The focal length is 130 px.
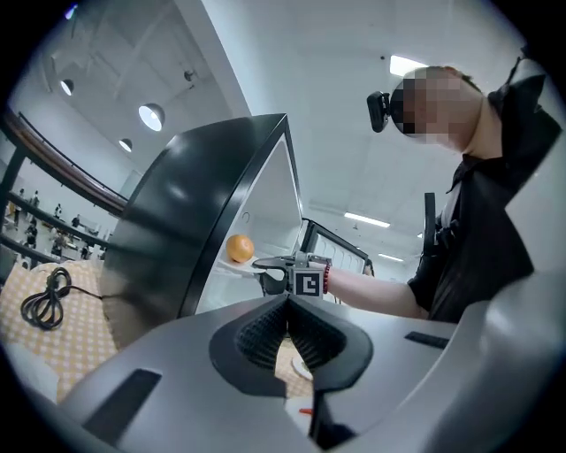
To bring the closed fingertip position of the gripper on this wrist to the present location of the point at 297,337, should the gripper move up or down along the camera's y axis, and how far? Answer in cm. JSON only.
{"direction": "down", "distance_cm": 3.4}

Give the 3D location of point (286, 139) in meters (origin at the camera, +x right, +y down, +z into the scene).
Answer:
(0.003, -0.151, 0.204)

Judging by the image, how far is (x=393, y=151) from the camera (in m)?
1.928

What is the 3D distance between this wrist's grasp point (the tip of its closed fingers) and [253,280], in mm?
413

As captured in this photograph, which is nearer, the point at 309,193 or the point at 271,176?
the point at 271,176

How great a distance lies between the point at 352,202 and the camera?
3.618 metres

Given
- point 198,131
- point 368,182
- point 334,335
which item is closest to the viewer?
point 334,335

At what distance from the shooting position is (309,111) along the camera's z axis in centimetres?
193.0

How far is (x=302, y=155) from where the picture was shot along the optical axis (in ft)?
8.427

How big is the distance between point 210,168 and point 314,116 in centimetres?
274.5

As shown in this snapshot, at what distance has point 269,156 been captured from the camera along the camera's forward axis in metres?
0.172

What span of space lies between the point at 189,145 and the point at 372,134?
284.4cm

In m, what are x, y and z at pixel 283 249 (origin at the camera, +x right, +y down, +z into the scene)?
(-0.004, 0.082, 0.501)

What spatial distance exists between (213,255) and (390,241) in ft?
20.001

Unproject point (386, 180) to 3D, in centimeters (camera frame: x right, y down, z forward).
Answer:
(233.6, -108.8, 251.9)

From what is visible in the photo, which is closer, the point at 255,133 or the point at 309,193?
the point at 255,133

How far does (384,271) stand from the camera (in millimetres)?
4987

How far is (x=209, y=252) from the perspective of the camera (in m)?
0.119

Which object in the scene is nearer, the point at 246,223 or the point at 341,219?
the point at 246,223

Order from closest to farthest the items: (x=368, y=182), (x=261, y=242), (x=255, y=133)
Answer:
(x=255, y=133) < (x=261, y=242) < (x=368, y=182)

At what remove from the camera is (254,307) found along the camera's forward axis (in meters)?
0.083

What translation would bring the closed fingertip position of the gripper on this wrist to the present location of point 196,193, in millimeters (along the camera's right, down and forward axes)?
(-116, -96, 34)

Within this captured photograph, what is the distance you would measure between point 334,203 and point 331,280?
13.445ft

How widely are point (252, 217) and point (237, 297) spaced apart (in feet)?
1.082

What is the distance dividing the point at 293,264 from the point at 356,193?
12.005 feet

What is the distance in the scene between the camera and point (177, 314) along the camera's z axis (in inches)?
3.69

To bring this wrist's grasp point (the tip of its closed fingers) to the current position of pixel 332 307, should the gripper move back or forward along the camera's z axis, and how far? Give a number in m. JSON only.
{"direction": "back", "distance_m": 0.028}
